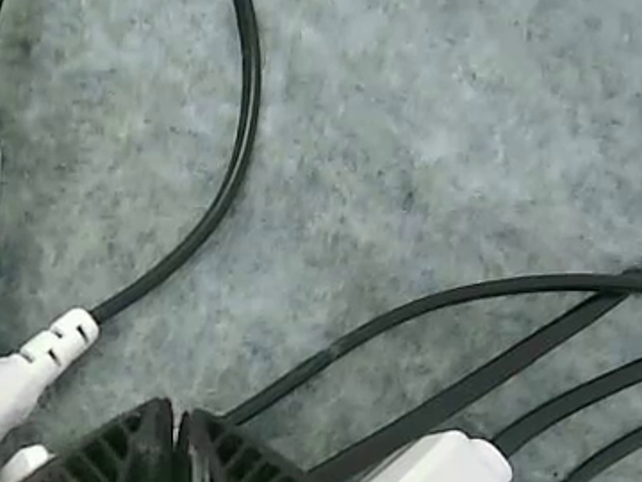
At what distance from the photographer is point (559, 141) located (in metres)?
0.213

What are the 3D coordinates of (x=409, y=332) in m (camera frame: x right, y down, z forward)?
(0.020, 0.020, 0.180)

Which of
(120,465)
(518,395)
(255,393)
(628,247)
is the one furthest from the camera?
(628,247)

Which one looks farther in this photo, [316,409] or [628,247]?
[628,247]

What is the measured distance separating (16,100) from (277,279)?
0.066m

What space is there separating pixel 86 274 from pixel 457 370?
0.275 ft

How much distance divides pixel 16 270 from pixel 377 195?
3.24 inches

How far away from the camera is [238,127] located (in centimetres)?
18.1

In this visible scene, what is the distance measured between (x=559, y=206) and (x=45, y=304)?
126mm

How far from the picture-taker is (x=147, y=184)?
169 mm

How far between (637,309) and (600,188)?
32 mm

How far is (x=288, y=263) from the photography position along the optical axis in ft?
0.574

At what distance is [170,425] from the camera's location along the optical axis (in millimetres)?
125

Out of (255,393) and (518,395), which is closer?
(255,393)

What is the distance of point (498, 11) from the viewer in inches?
8.69

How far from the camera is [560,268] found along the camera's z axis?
0.200 meters

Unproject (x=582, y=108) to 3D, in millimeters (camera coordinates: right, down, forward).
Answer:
(67, -34, 220)

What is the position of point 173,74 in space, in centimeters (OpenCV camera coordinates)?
(-3.3, -3.7, 18.0)

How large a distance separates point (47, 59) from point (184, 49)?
0.101 feet

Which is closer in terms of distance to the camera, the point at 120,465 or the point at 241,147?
the point at 120,465

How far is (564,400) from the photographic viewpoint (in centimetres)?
18.8

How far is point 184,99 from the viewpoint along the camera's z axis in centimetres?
17.9

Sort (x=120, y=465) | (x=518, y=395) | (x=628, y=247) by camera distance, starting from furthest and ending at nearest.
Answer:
(x=628, y=247)
(x=518, y=395)
(x=120, y=465)
